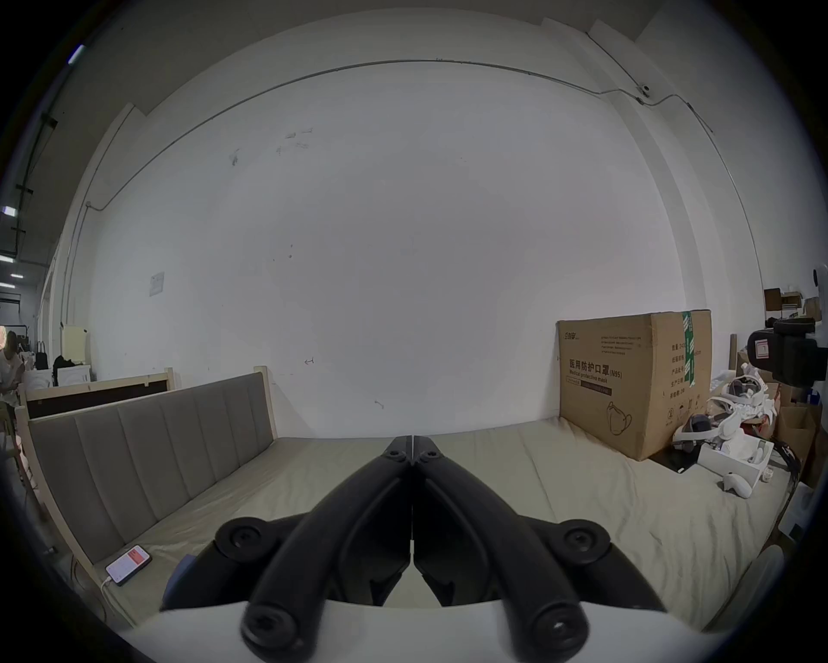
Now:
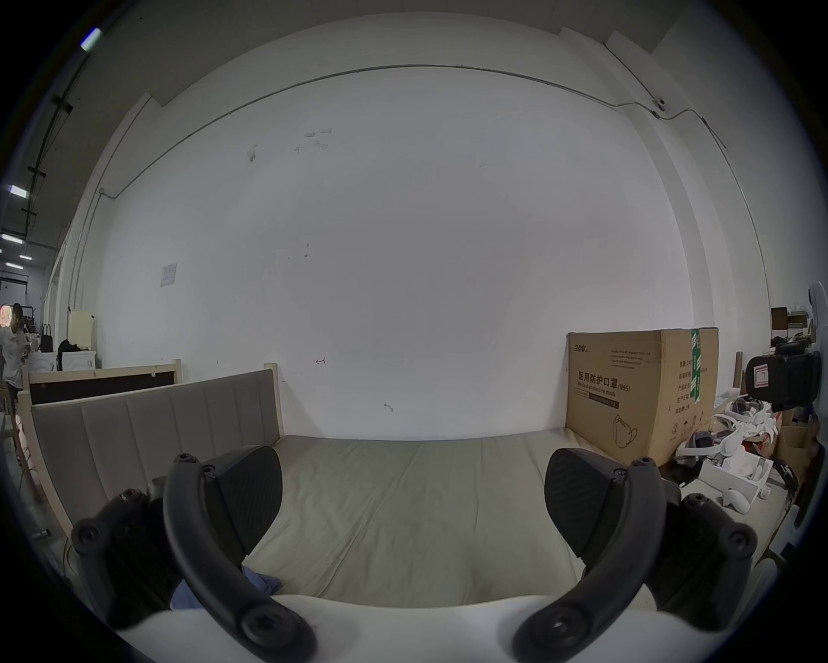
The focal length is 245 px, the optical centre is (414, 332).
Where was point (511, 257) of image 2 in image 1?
[496, 248]
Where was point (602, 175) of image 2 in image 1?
[586, 163]
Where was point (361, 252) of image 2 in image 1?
[345, 250]
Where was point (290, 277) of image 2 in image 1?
[275, 279]
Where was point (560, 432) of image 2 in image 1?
[554, 421]
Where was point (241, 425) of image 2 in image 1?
[233, 429]
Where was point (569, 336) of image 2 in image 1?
[559, 324]
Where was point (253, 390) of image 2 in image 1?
[243, 394]
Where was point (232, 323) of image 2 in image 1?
[221, 328]
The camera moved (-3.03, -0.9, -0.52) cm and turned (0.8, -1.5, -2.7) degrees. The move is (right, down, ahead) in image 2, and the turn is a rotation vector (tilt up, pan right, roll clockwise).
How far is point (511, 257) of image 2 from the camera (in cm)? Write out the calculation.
Same point in image 1: (496, 248)
Lens distortion: small
Without the rotation = (496, 248) rotated by (-0.8, 1.5, 2.7) degrees = (507, 255)
Disparity in x = 507 - 511 = -4 px, too small to triangulate
Estimated depth ≈ 113.6 cm
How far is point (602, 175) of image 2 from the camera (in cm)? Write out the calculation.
Same point in image 1: (586, 163)
Lens distortion: too large to triangulate
Estimated depth ≈ 110.2 cm
